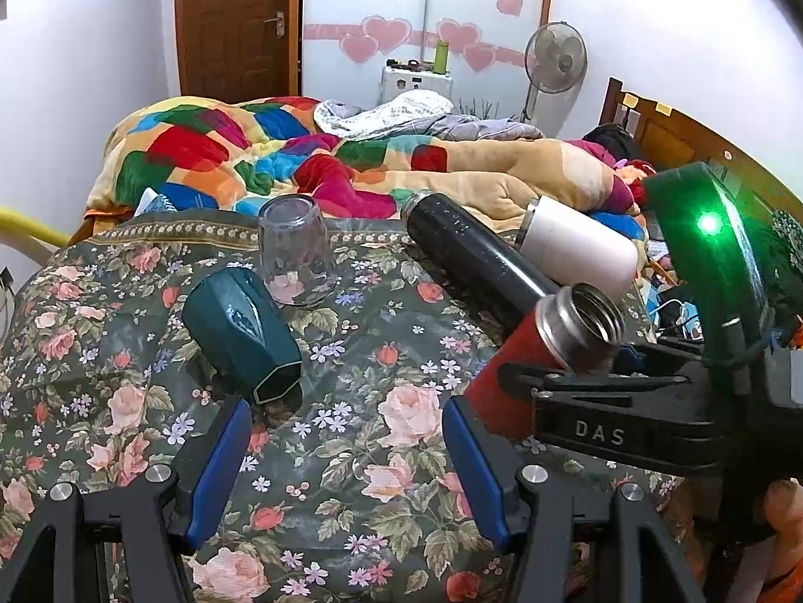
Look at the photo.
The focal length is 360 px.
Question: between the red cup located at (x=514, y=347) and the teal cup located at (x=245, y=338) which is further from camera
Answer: Of the pair the red cup located at (x=514, y=347) and the teal cup located at (x=245, y=338), the one farther out is the teal cup.

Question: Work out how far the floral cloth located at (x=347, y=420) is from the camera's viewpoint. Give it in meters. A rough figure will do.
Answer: The camera is separated from the floral cloth located at (x=347, y=420) by 0.25 meters.

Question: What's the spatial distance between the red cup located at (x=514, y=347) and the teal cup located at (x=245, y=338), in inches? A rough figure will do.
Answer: The red cup located at (x=514, y=347) and the teal cup located at (x=245, y=338) are 7 inches apart.

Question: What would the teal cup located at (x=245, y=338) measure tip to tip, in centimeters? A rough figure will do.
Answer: The estimate for the length of the teal cup located at (x=245, y=338) is 10 centimeters.

